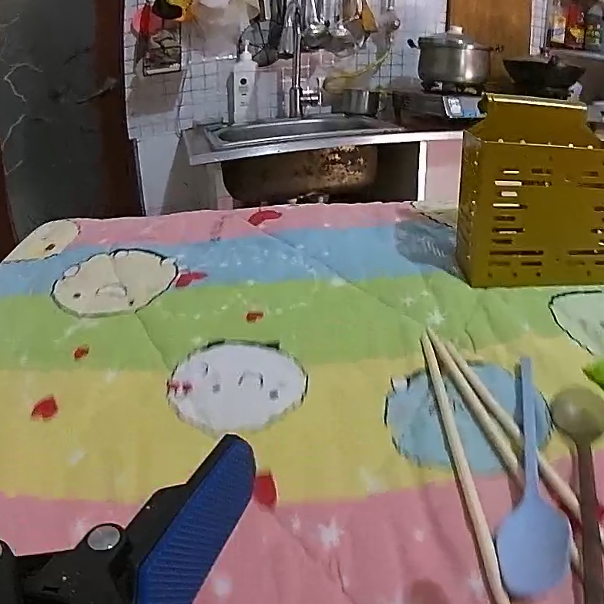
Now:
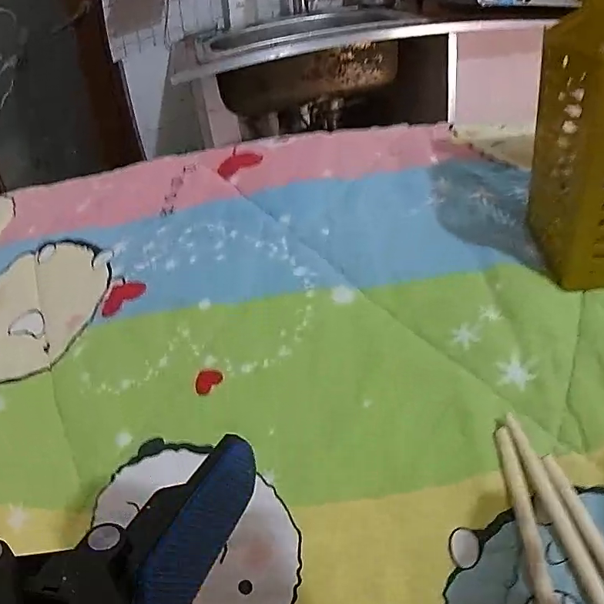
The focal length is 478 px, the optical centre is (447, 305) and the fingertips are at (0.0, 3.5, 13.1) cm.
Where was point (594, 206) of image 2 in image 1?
[485, 232]
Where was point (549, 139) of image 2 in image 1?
[464, 199]
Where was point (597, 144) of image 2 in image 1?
[484, 194]
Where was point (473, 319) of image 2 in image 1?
[414, 294]
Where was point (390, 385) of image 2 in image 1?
[363, 319]
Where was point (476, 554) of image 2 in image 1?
[406, 387]
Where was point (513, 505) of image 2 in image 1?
[428, 367]
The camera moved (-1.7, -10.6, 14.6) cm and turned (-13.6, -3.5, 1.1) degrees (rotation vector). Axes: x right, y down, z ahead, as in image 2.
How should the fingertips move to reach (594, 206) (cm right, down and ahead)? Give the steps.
Match in image 1: (485, 232)
Lens distortion: small
Without the rotation = (485, 232) rotated by (13.6, 3.5, -1.1) degrees = (516, 107)
Parallax in y = 107 - 206 = -99 px
Pixels from centre = 107 - 305 = -198 px
Depth = (focal length * move down - pixels from centre * move ahead) / parallax = (478 * (-10.6) - (-198) * 14.6) / (-99) = (-5066.8 - (-2890.8)) / (-99) = -2176 / (-99) = 22.0 cm
Right of the camera ≈ 7.1 cm
Down from the camera ≈ -4.8 cm
Offset = (right, down, depth) - fingertips = (7.1, -4.8, 22.0) - (0.0, 3.5, 13.1) = (7.1, -8.3, 8.9) cm
Between the fingers? no
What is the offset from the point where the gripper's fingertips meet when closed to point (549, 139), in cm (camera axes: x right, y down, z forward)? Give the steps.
Match in image 1: (464, 199)
Lens distortion: too large to triangulate
Depth ≈ 24.3 cm
Right of the camera ≈ 5.5 cm
Down from the camera ≈ -9.0 cm
Offset = (right, down, depth) - fingertips = (5.5, -9.0, 24.3) - (0.0, 3.5, 13.1) = (5.5, -12.5, 11.2) cm
Between the fingers? no
